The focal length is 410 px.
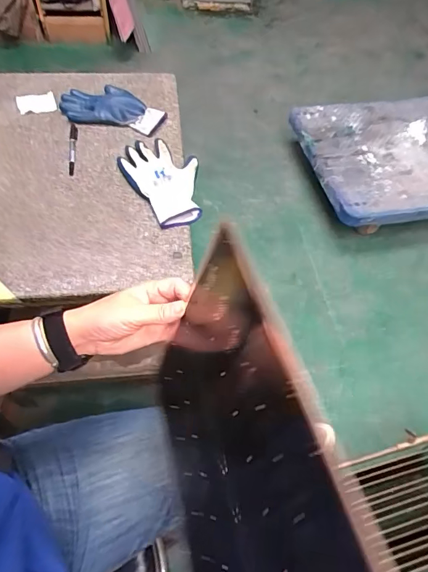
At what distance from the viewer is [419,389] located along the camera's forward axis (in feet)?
3.701

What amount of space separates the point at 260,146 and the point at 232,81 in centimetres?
39.5

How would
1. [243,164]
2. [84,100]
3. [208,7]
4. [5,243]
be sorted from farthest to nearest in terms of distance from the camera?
[208,7], [243,164], [84,100], [5,243]

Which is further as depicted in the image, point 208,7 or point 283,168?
point 208,7

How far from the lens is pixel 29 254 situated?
0.670m

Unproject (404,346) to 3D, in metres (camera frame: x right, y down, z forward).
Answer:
(0.557, 0.177, 1.205)

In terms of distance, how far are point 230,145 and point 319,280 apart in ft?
2.382

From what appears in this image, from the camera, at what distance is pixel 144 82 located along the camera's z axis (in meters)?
0.946

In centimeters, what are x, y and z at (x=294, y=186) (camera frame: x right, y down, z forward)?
(30.4, -37.4, 156.3)

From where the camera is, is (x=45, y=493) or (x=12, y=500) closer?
(x=12, y=500)

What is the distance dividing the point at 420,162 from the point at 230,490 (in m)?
1.469

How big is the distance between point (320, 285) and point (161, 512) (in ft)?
3.029

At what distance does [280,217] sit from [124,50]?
1171mm

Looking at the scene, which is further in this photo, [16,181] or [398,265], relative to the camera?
[398,265]

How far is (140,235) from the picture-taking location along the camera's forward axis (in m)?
0.709

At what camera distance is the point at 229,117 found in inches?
70.48

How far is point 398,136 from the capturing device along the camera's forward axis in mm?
1525

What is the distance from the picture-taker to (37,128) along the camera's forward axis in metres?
0.845

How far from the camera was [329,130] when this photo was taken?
1.516 m

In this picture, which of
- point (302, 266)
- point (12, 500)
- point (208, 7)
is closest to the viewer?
point (12, 500)

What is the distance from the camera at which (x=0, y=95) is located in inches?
35.09

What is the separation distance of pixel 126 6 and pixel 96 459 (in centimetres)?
184.4

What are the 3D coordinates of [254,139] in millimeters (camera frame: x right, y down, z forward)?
(167, -606, 1709)
